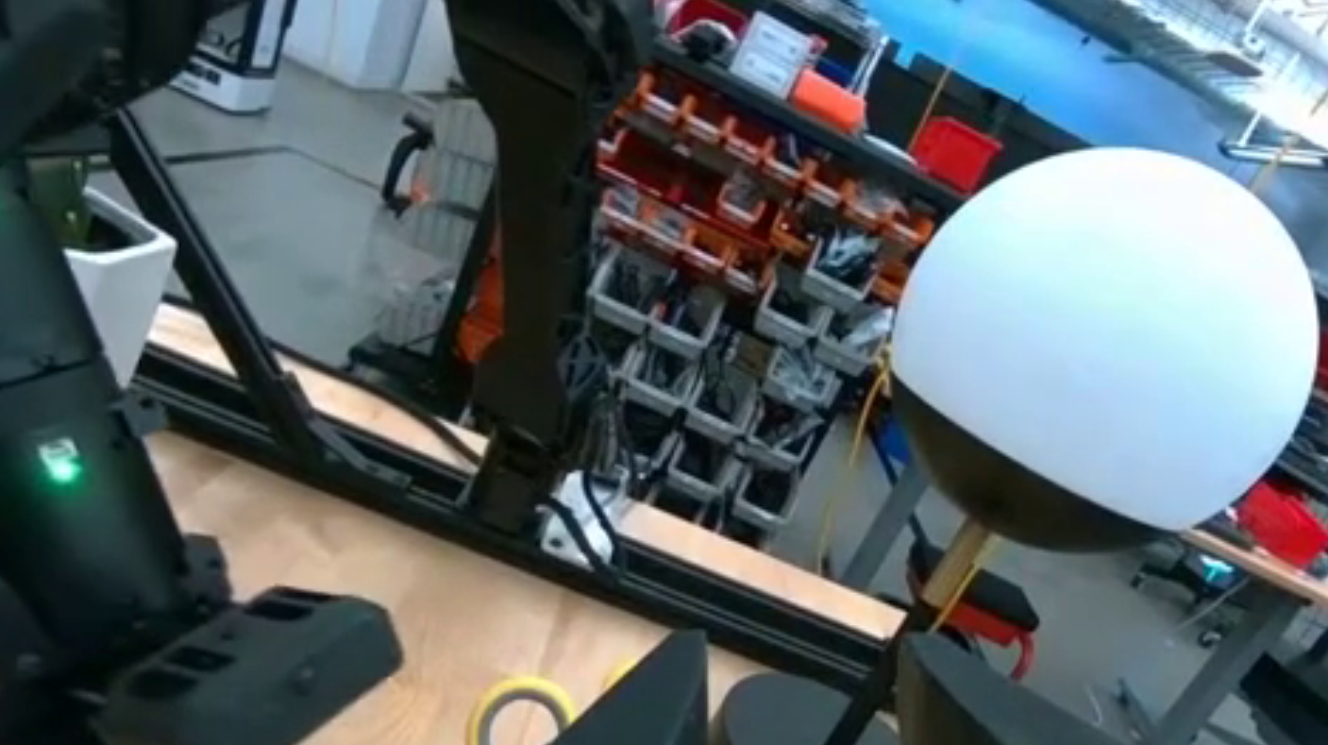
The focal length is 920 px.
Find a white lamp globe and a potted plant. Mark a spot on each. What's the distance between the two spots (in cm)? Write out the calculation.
White lamp globe: pixel (1105, 324), depth ≈ 39.7 cm
Potted plant: pixel (92, 225), depth ≈ 50.2 cm
Gap in the image plane ≈ 52.2 cm
Depth gap = 50.2 - 39.7 = 10.5 cm
Total distance = √(gap in the image plane² + depth gap²) = √(52.2² + 10.5²) = 53.2 cm
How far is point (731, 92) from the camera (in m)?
2.010
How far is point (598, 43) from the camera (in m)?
0.362
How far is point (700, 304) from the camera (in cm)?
219.6
